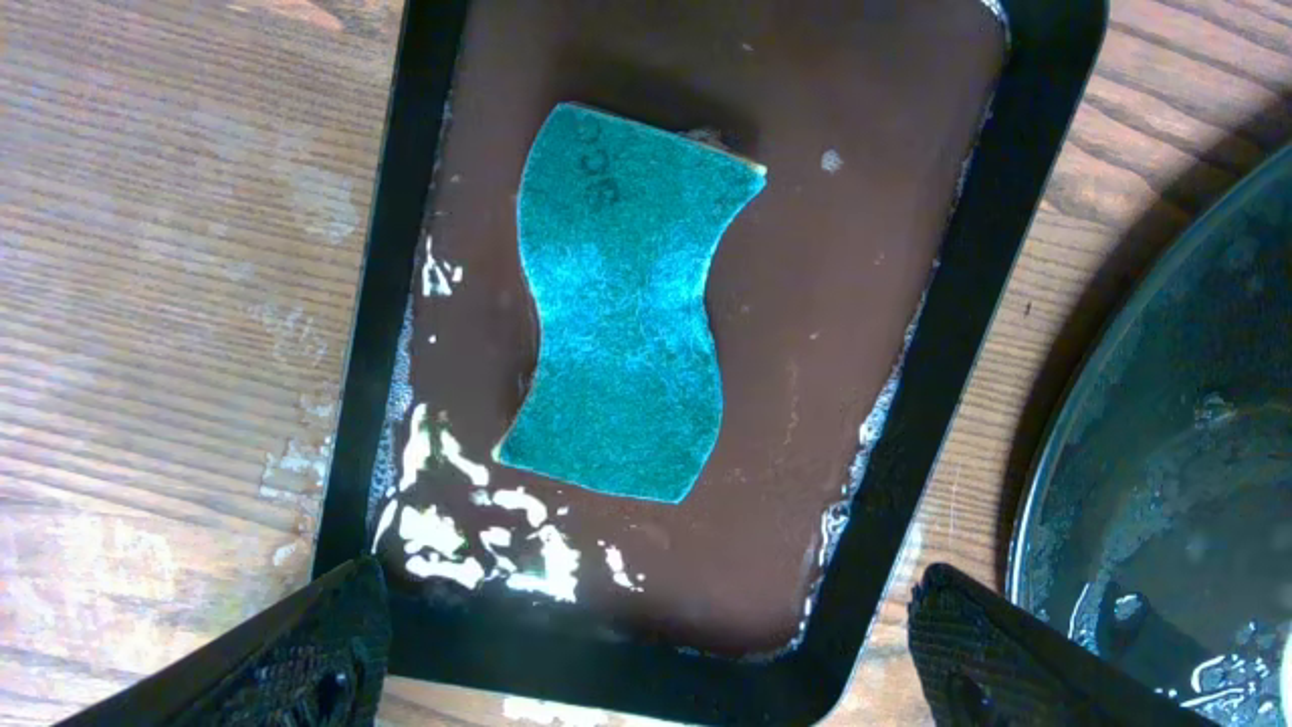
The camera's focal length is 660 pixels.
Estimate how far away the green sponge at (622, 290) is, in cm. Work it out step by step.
True size ≈ 11.5 cm
Opposite edges: (587, 487), (652, 128)
Size in the image = √((652 - 587)² + (487 - 128)²) = 365 px
Depth = focal length · true size / size in the image = 660 · 11.5 / 365 = 20.8 cm
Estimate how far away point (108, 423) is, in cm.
23.0
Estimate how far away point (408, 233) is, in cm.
20.8
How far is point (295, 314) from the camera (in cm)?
22.6
